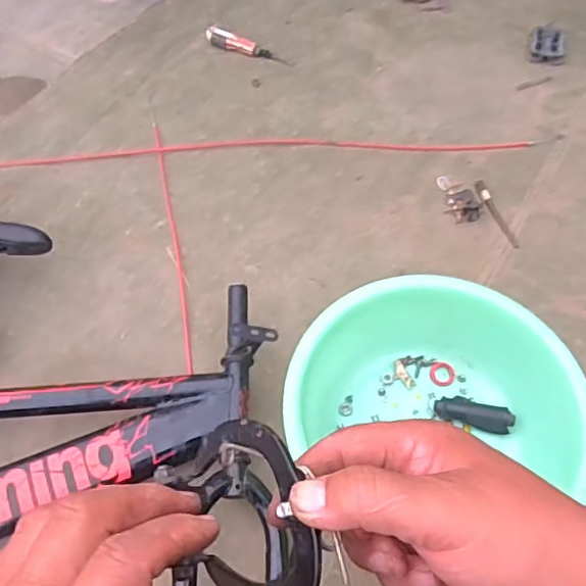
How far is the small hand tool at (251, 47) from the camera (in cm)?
119.5
